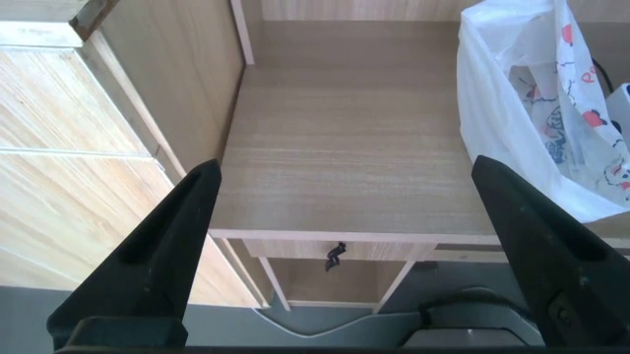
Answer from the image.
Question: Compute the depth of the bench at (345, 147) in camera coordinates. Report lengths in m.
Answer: The camera is 0.48 meters from the bench at (345, 147).

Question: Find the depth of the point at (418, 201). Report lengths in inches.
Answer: Looks like 17 inches.

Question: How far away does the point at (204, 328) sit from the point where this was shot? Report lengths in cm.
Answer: Roughly 101 centimeters.

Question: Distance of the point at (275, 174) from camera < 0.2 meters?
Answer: nope

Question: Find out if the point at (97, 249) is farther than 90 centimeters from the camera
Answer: nope

